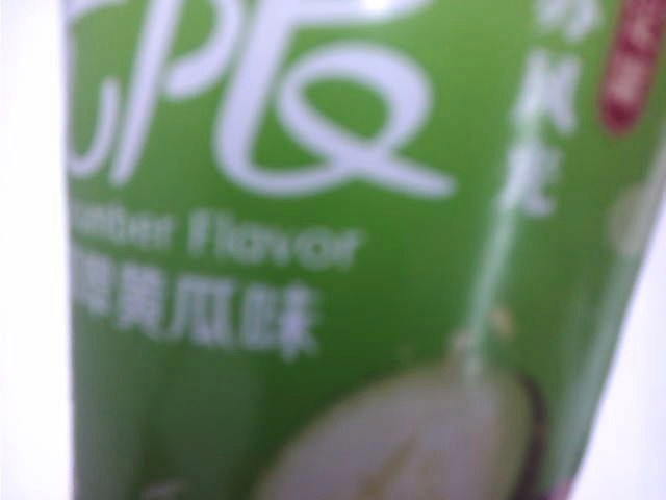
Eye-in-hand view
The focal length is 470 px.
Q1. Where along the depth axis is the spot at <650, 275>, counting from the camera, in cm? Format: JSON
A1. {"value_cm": 28.0}

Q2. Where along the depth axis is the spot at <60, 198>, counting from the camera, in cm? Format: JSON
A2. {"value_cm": 32.0}

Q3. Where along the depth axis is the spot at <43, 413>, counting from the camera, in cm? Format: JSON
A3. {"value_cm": 32.6}

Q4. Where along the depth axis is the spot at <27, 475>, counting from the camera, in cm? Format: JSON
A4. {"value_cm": 32.8}

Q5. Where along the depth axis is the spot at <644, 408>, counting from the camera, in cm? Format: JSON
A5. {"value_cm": 28.4}

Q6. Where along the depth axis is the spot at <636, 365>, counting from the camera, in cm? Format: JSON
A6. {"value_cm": 28.3}

